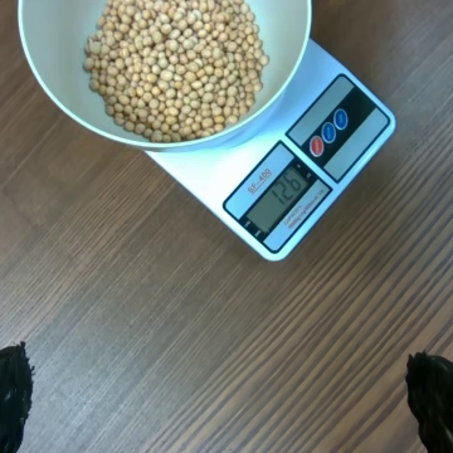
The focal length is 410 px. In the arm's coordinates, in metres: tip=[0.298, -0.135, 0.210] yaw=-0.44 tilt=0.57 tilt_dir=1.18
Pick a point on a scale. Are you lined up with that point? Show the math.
Scale: at (269, 180)
Spot straight below the gripper: (236, 304)
Gap right in the image ≈ 0.024 m
Gap up in the image ≈ 0.093 m
Image right, in the arm's axes = (cos(yaw), sin(yaw)) = (cos(-0.44), sin(-0.44)) = (0.905, -0.426)
Image up, in the arm's axes = (-sin(yaw), cos(yaw)) = (0.426, 0.905)
Move = gap right × image right + gap up × image up = 0.024 × (0.905, -0.426) + 0.093 × (0.426, 0.905) = (0.061, 0.074) m
Goal = tip + move = (0.298, -0.135) + (0.061, 0.074) = (0.359, -0.061) m
Length of the move = √(0.061² + 0.074²) = 0.096 m
Lined up (within 0.02 m)? 0.096 ≥ 0.02, so no
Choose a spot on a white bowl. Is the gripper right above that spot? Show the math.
White bowl: at (57, 20)
Spot straight below the gripper: (236, 304)
Gap right in the image ≈ -0.113 m
Gap up in the image ≈ 0.178 m
Image right, in the arm's axes = (cos(yaw), sin(yaw)) = (cos(-0.44), sin(-0.44)) = (0.905, -0.426)
Image up, in the arm's axes = (-sin(yaw), cos(yaw)) = (0.426, 0.905)
Move = gap right × image right + gap up × image up = -0.113 × (0.905, -0.426) + 0.178 × (0.426, 0.905) = (-0.026, 0.209) m
Goal = tip + move = (0.298, -0.135) + (-0.026, 0.209) = (0.272, 0.074) m
Length of the move = √((-0.026)² + 0.209²) = 0.211 m
Lined up (within 0.02 m)? 0.211 ≥ 0.02, so no
